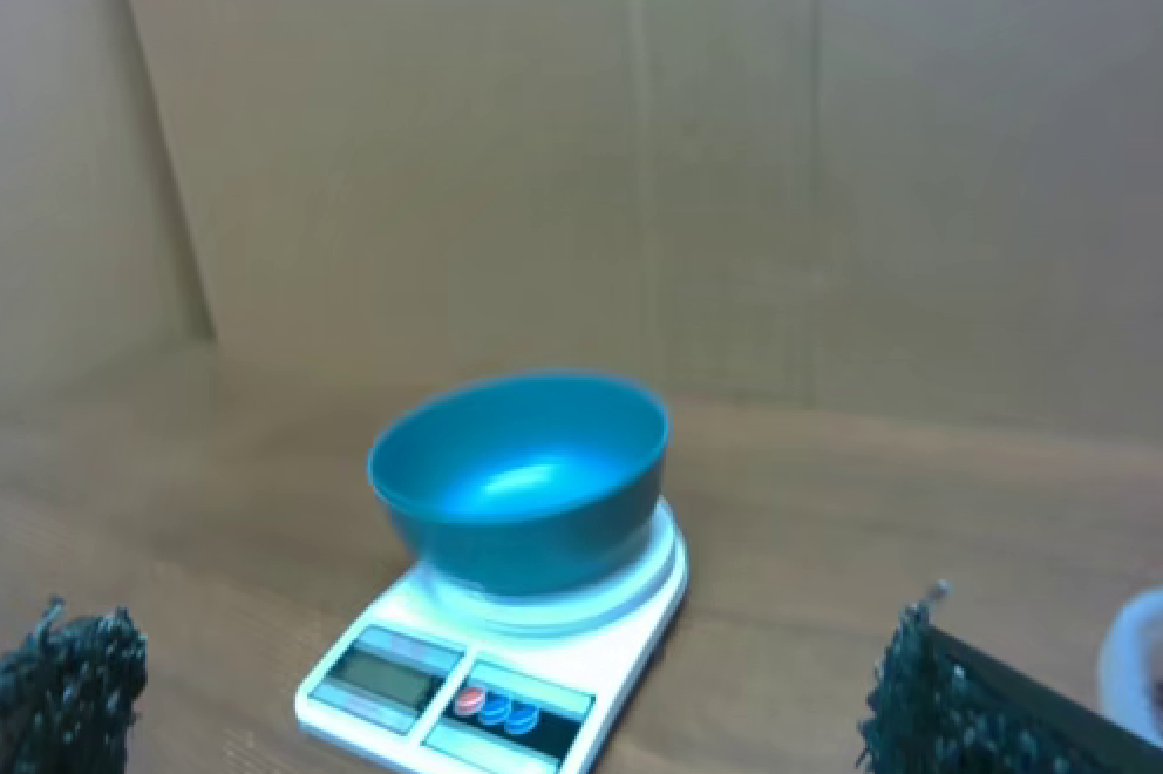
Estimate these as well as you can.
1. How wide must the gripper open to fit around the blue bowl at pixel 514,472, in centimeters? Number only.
15.4
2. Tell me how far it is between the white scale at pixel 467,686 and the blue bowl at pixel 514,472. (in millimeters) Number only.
152
